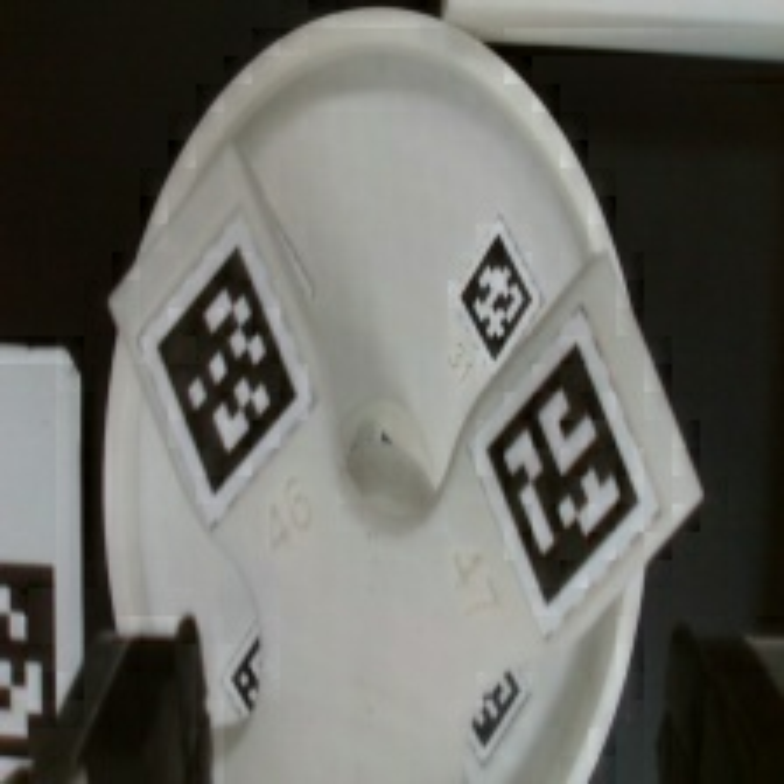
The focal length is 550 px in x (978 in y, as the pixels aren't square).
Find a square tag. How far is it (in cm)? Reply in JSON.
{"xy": [229, 379], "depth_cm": 10.7}
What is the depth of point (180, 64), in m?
0.212
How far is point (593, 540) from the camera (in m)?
0.103
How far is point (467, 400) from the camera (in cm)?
22.1
